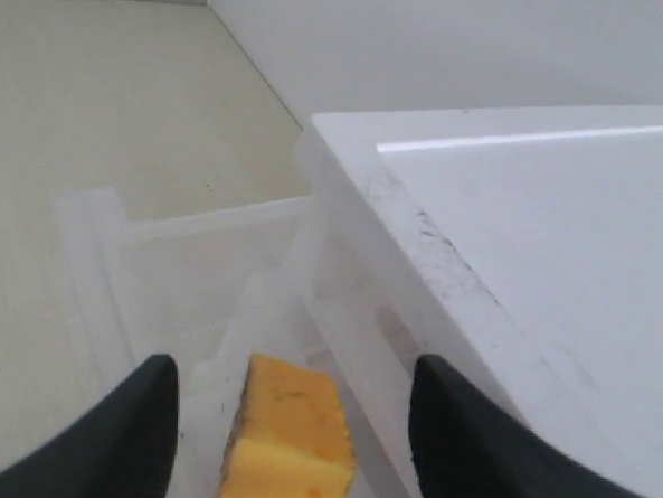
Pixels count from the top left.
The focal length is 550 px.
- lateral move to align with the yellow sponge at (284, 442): left: 4 millimeters
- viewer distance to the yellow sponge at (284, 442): 114 millimeters
